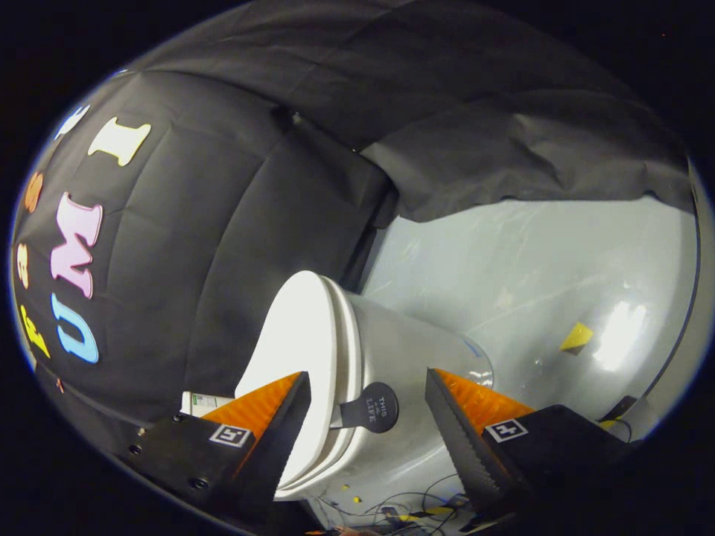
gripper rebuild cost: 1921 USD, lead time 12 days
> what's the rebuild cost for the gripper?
The gripper rebuild costs 1921 USD.
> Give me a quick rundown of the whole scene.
A fisheye view shows a gripper with two black and orange fingers around a dark round tag on a white bucket-like container. Black sheeting with colorful letters covers the left and top, and a shiny pale floor spreads out to the right. Some loose cables are visible near the bottom.
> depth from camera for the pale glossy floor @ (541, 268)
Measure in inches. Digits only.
18.2
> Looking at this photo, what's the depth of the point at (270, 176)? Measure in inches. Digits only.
30.1
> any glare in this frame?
Yes, there's a bright blown-out reflection on the glossy surface at the right.
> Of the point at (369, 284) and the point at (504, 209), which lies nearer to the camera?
point at (504, 209)
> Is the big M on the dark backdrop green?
No, the M is pink.
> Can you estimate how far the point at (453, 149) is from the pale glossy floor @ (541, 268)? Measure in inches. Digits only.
22.1
